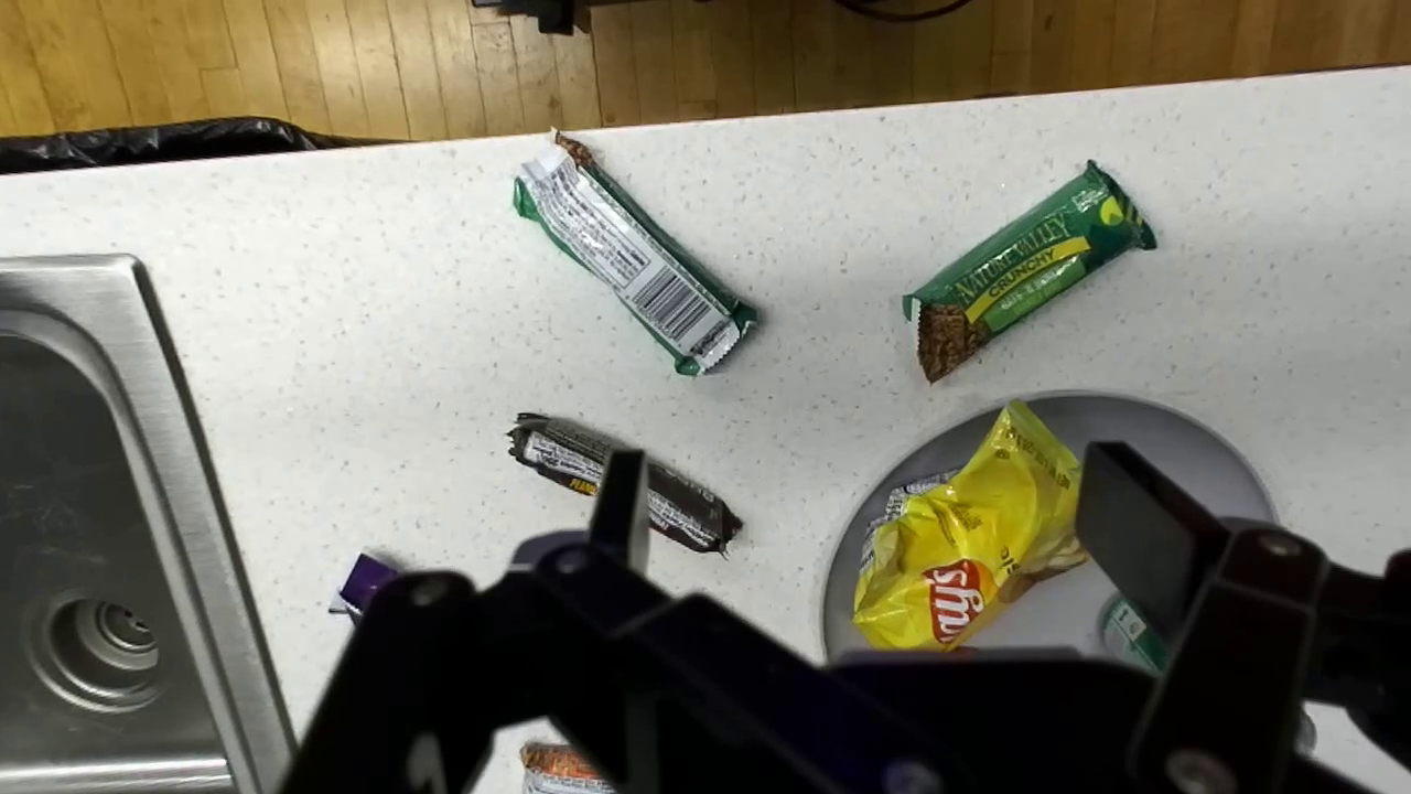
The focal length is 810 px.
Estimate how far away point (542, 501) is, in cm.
45.4
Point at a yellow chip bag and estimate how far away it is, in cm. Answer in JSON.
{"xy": [982, 538], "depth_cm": 41.7}
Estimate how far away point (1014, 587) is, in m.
0.431
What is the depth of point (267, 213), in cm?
40.2
